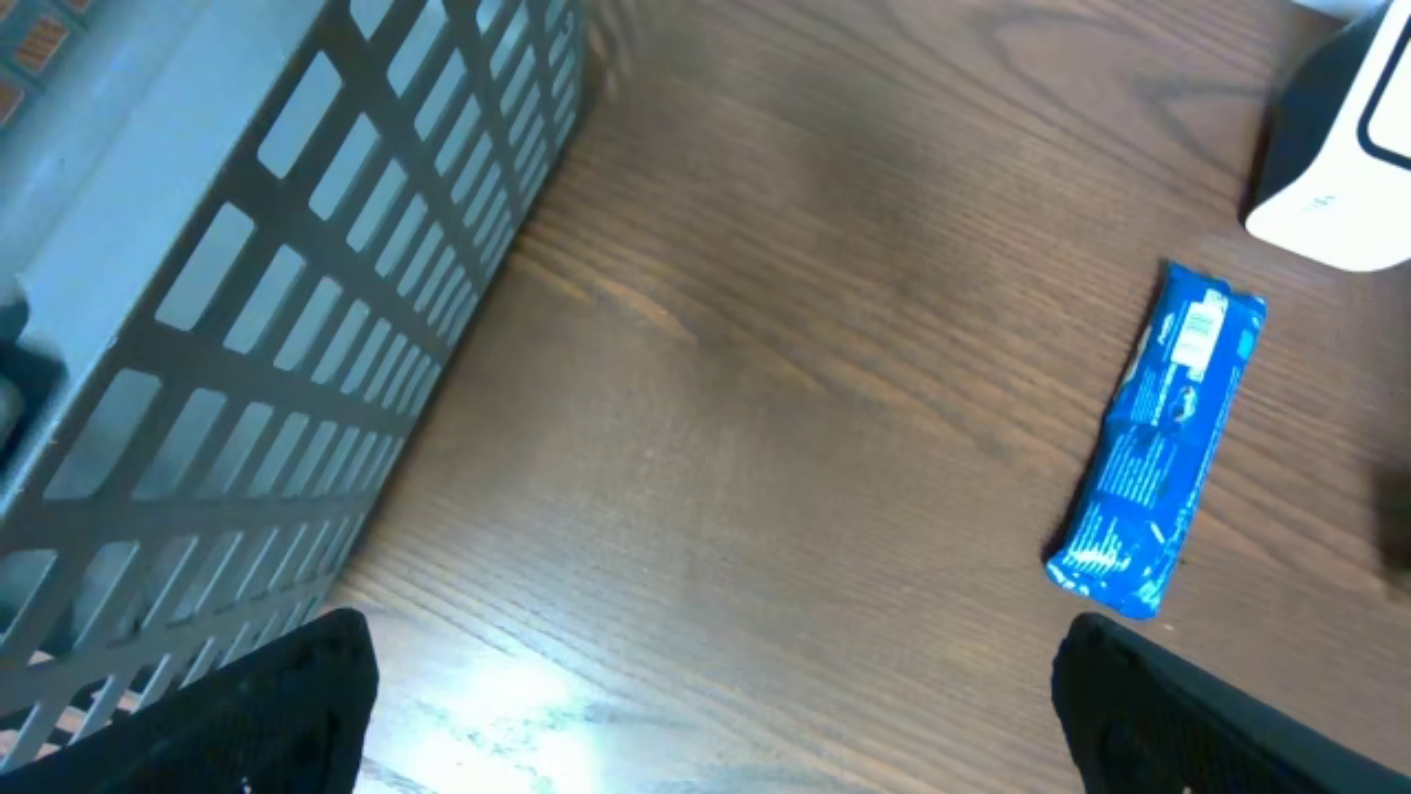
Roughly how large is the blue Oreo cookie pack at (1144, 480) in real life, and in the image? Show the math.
Actual span ≈ 18.5 cm
Endpoints: (1097, 599), (1225, 282)
Apparent span = √((1225 − 1097)² + (599 − 282)²) = 342 px
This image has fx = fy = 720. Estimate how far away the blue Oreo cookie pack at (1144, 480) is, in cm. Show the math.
Depth = focal length × actual span / apparent span = 720 × 18.5 / 342 = 38.9 cm
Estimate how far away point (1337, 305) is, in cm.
42.1
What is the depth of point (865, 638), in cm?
36.8
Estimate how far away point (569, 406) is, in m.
0.374
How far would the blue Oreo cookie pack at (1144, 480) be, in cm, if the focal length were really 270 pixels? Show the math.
Depth = focal length × actual span / apparent span = 270 × 18.5 / 342 = 14.6 cm
